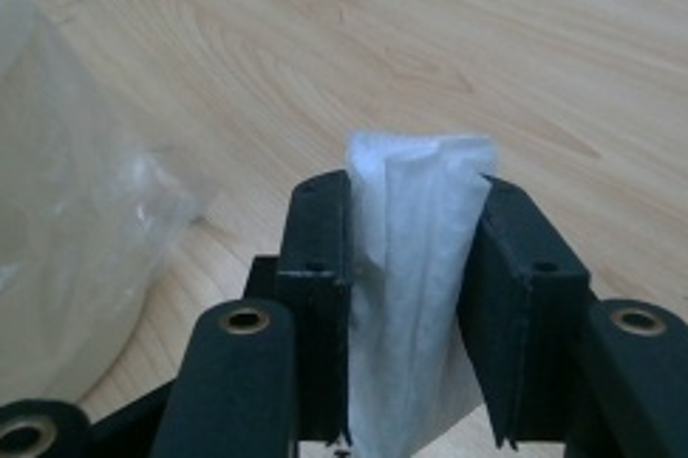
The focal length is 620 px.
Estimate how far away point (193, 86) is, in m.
0.35
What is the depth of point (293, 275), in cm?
7.5
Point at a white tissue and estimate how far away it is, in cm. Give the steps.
Position in the image: (420, 188)
Opposite edges: (421, 137), (421, 448)
Apparent size = 448 - 137 = 311 px
True size ≈ 4.8 cm
Depth = focal length · true size / apparent size = 620 · 4.8 / 311 = 9.6 cm
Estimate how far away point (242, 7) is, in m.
0.40
